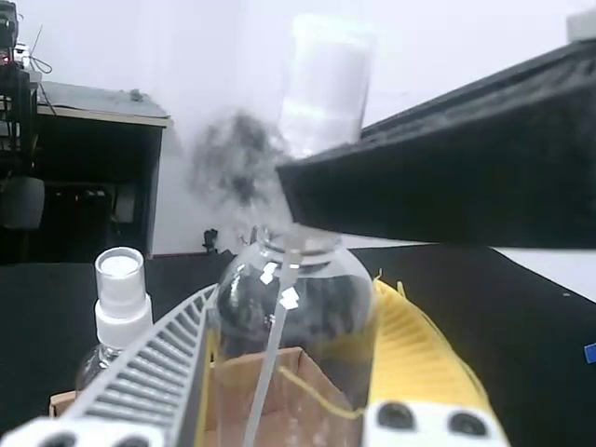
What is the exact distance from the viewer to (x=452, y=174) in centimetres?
7.4

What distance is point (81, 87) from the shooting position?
150.8 centimetres

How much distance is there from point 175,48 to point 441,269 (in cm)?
129.6

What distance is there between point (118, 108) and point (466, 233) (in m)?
1.542

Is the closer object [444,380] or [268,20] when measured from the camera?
[444,380]

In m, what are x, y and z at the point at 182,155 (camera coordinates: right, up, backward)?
(-0.411, 0.244, -1.669)

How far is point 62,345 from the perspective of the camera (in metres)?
0.340

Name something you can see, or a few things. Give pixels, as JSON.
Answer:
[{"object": "clear bottle", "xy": [278, 278]}]

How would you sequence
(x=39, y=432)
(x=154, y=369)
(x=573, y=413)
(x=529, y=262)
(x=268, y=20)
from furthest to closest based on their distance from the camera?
(x=268, y=20) → (x=529, y=262) → (x=573, y=413) → (x=154, y=369) → (x=39, y=432)

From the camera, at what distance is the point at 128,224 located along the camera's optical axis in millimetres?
1625

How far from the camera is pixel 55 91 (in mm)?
1432

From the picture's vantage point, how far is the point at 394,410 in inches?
3.03

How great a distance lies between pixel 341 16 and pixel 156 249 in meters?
1.155

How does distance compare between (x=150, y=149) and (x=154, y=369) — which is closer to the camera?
(x=154, y=369)

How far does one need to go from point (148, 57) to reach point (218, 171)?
48.9 cm

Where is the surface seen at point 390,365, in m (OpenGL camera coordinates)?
(0.022, -0.031, -0.090)

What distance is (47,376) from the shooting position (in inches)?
12.05

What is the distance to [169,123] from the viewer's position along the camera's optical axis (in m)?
1.580
